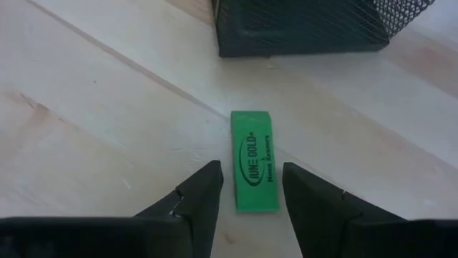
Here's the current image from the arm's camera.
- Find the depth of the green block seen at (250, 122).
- 11.1 centimetres.
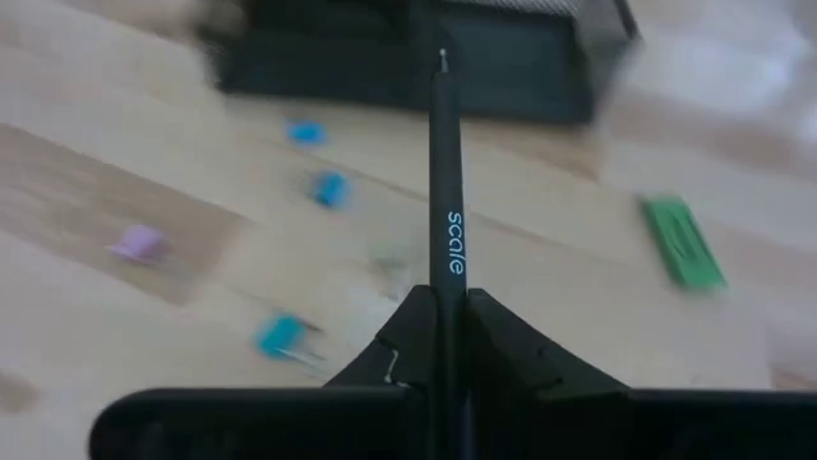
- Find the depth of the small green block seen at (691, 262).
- 18.2 centimetres.
